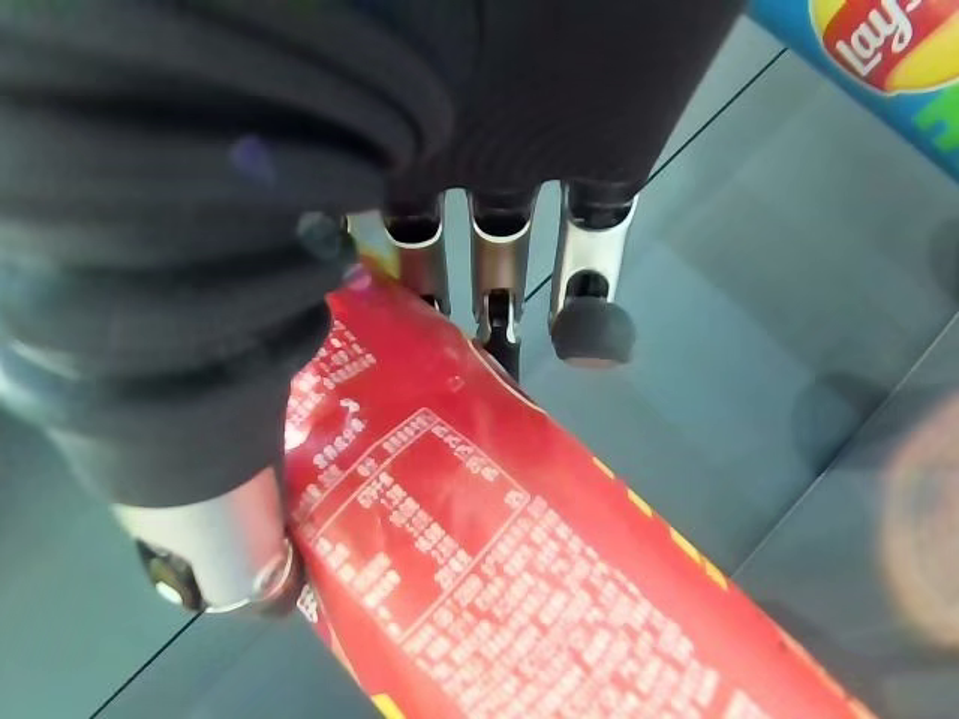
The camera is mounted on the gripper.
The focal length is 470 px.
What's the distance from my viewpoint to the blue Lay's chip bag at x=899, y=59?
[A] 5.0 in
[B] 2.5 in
A
